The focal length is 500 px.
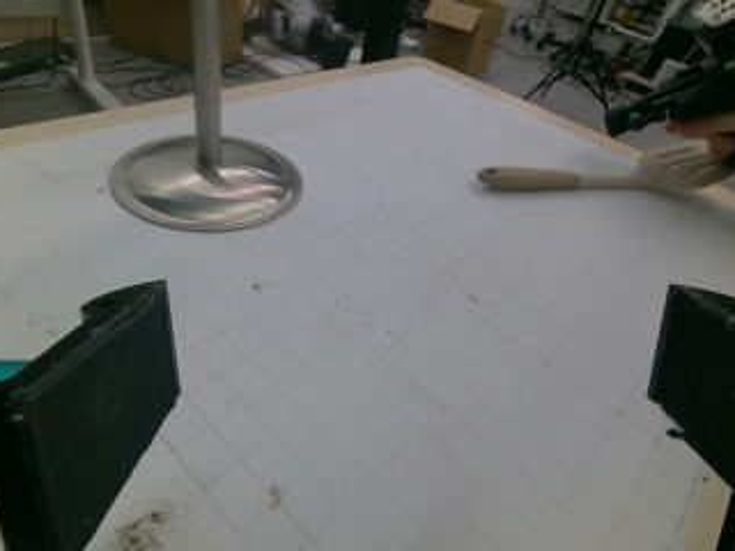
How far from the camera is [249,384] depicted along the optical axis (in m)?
0.259

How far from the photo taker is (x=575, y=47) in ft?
9.707

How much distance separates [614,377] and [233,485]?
0.774 ft

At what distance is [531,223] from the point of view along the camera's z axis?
0.446 meters

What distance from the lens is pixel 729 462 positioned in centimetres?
7.7

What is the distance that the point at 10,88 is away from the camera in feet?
5.762

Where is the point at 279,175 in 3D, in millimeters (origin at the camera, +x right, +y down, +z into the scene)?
(-75, -84, 419)

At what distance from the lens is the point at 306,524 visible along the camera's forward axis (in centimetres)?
21.1

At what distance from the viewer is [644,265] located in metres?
0.425

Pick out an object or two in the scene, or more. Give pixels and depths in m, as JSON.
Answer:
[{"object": "utensil", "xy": [566, 177], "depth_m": 0.506}]

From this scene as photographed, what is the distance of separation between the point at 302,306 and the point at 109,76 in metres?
2.056

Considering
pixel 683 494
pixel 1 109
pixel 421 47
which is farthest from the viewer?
pixel 421 47

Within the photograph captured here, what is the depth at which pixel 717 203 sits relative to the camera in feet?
1.851

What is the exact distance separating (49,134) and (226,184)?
16.8 centimetres

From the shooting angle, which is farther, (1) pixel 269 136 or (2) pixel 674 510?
(1) pixel 269 136

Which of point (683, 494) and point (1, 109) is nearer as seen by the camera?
point (683, 494)

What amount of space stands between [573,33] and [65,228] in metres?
3.871

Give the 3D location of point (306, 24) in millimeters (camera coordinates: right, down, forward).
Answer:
(-288, -1190, 2333)
